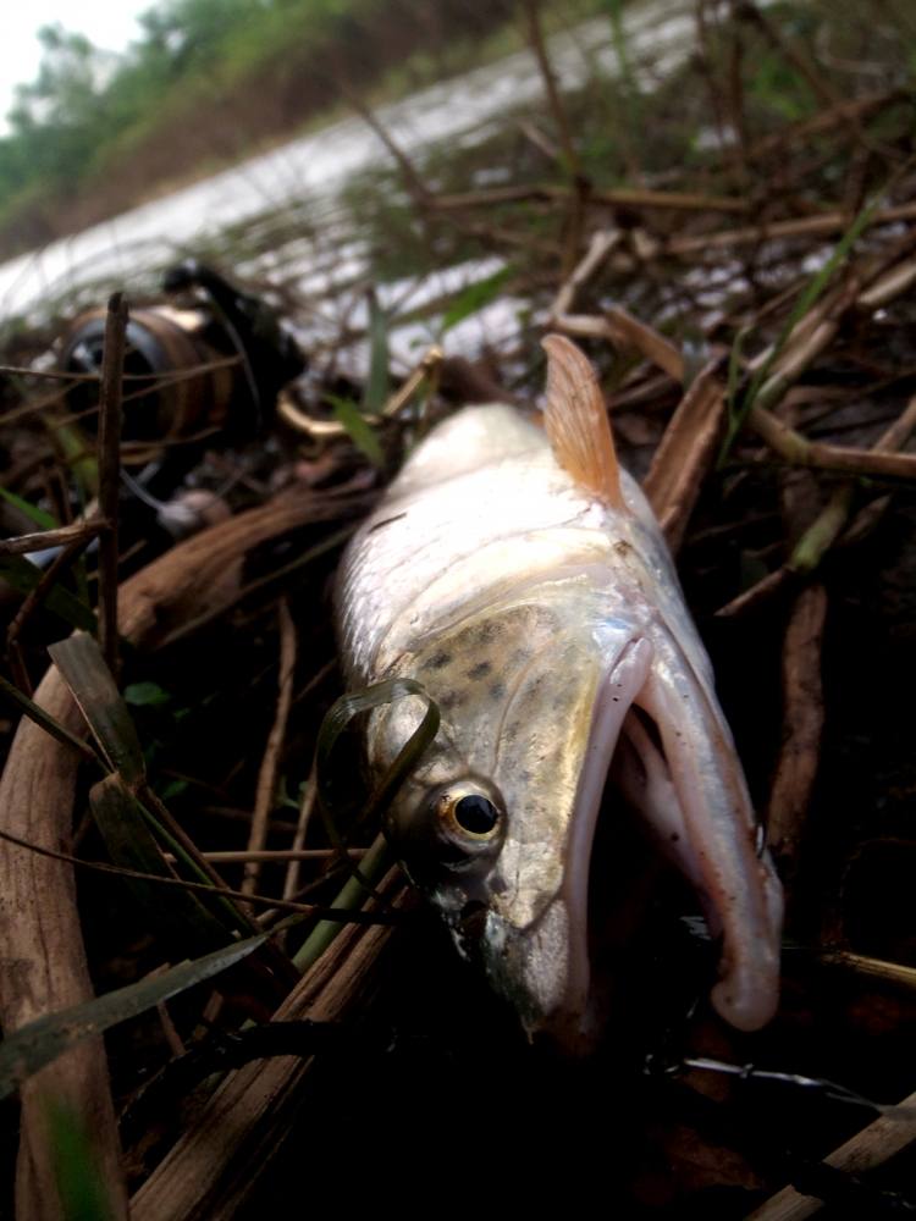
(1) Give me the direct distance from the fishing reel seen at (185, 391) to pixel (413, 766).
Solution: 0.257 m
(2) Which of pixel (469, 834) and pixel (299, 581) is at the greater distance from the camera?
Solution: pixel (299, 581)
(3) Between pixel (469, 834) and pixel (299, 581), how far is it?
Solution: 0.223 m
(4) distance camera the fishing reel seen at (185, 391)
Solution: 0.465 m
